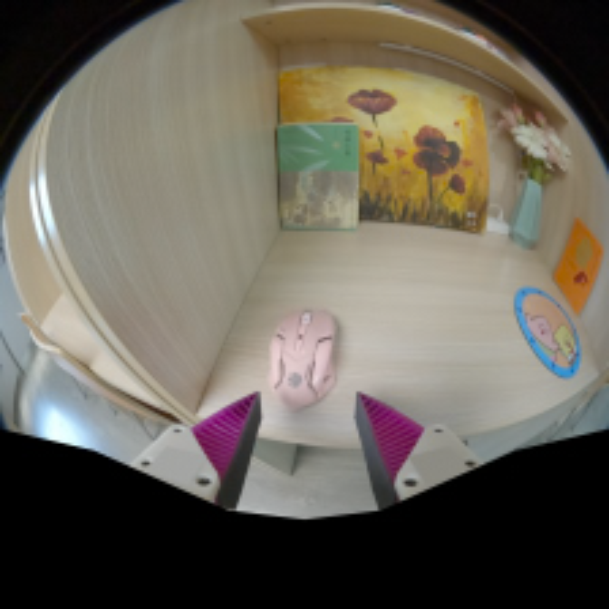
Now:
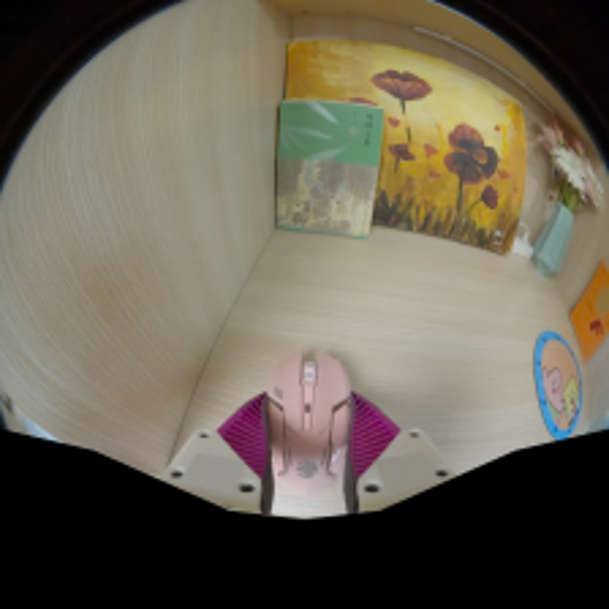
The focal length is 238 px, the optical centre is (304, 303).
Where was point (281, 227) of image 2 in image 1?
[285, 227]
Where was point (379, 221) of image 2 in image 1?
[365, 216]
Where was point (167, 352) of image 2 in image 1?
[208, 298]
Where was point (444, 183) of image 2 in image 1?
[415, 178]
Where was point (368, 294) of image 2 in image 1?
[359, 267]
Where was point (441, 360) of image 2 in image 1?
[423, 305]
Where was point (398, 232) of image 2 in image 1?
[382, 223]
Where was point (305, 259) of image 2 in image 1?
[307, 248]
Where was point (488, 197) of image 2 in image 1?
[455, 184]
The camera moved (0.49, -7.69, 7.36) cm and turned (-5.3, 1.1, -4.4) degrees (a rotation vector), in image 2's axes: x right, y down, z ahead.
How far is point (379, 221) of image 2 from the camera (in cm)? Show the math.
Match in image 1: (365, 216)
Lens distortion: too large to triangulate
Depth by eye ≈ 40.9 cm
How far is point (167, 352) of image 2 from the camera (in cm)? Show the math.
Match in image 1: (208, 298)
Lens distortion: too large to triangulate
Depth by eye ≈ 17.1 cm
